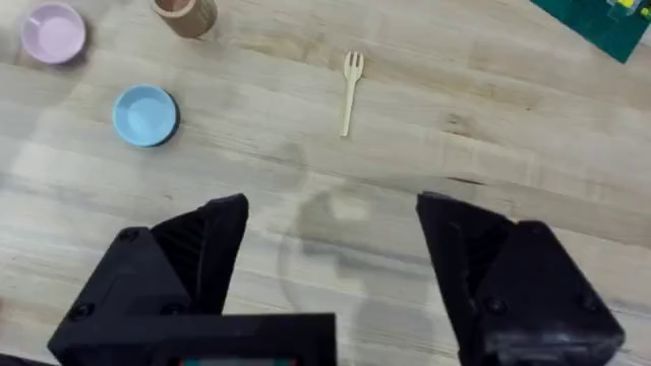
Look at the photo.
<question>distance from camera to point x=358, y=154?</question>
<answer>Depth: 0.491 metres.</answer>
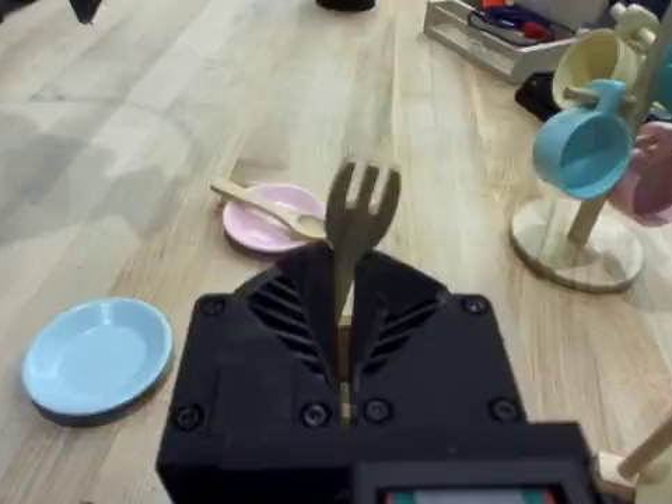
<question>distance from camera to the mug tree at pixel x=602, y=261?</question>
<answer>Depth: 0.379 metres.</answer>
